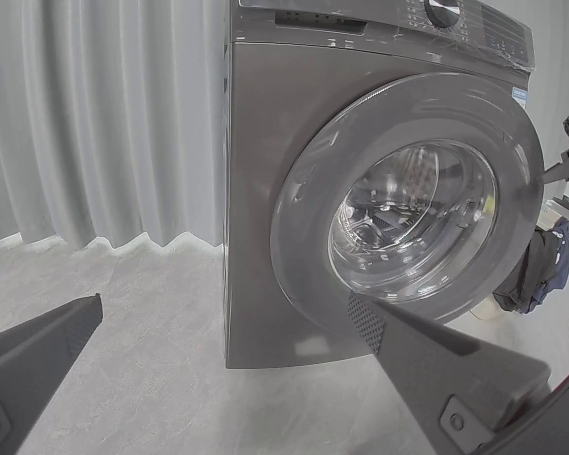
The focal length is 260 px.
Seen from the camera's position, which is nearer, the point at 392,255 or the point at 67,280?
the point at 392,255

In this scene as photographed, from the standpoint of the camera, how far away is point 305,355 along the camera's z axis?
0.65 metres

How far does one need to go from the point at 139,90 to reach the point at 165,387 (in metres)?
0.85

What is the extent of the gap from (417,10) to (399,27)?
0.04 meters

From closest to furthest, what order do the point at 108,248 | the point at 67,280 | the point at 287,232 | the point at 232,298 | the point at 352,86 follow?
the point at 352,86 < the point at 287,232 < the point at 232,298 < the point at 67,280 < the point at 108,248

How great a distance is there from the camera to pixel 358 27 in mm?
272

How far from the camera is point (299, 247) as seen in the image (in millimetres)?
407

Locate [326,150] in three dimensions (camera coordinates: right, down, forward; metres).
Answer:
(0.056, -0.095, 0.328)

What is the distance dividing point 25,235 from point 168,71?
0.90 meters

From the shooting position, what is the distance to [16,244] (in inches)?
31.12

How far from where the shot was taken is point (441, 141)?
0.39 meters

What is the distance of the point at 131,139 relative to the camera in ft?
2.43

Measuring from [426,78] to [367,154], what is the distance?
0.440 feet

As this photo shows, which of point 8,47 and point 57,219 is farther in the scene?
point 57,219

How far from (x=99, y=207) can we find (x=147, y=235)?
0.24m

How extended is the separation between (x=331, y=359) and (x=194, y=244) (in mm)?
671

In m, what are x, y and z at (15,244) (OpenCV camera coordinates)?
(-1.144, 0.150, 0.785)

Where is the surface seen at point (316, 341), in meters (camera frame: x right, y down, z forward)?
(0.081, 0.267, 0.621)

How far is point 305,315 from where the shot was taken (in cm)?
51.1

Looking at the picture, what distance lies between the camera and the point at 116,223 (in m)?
0.87

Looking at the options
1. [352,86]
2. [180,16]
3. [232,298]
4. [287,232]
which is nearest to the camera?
[352,86]

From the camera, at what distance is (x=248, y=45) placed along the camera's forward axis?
0.26m

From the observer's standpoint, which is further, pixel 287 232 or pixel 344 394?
pixel 344 394
